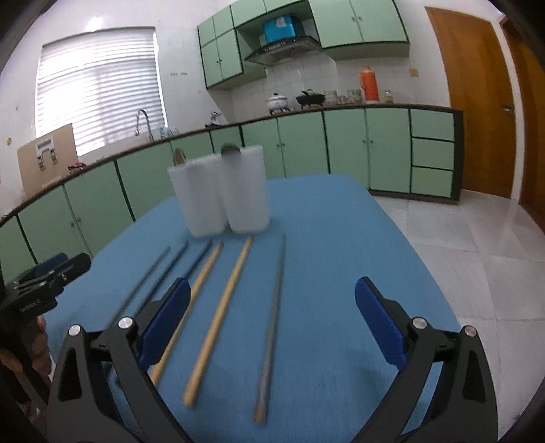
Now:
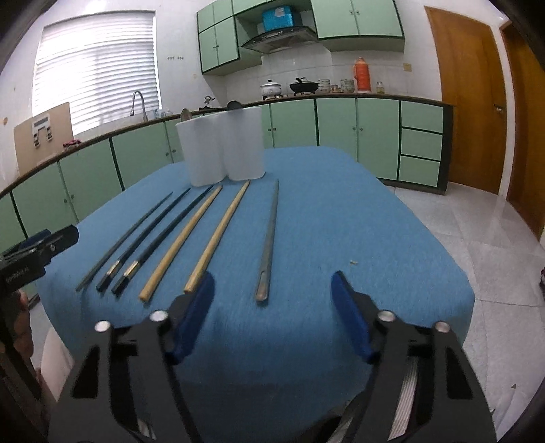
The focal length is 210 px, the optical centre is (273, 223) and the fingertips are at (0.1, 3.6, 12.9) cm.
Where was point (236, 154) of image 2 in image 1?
[237, 205]
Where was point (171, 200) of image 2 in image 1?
[169, 259]
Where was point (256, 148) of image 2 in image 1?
[258, 194]
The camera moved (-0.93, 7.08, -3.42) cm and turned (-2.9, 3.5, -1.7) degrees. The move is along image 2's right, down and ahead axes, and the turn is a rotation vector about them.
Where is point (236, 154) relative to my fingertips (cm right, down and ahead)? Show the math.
Match in image 1: (237, 205)
Lens distortion: too large to triangulate
Depth ≈ 33.4 cm
Right of the camera ≈ -6.2 cm
Down from the camera ≈ -11.6 cm
Offset = (right, down, depth) − fingertips = (-6.2, -11.6, 33.4) − (0.1, 3.6, 12.9) = (-6.3, -15.2, 20.5) cm
Would the fingertips close on that exact spot? no
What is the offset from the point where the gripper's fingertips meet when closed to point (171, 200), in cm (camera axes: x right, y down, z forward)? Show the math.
Match in image 1: (169, 259)
Lens distortion: too large to triangulate
Depth ≈ 31.5 cm
Right of the camera ≈ -16.9 cm
Down from the camera ≈ -3.9 cm
Offset = (right, down, depth) − fingertips = (-16.9, -3.9, 31.5) − (0.1, 3.6, 12.9) = (-17.0, -7.5, 18.6) cm
Would the fingertips close on that exact spot? no
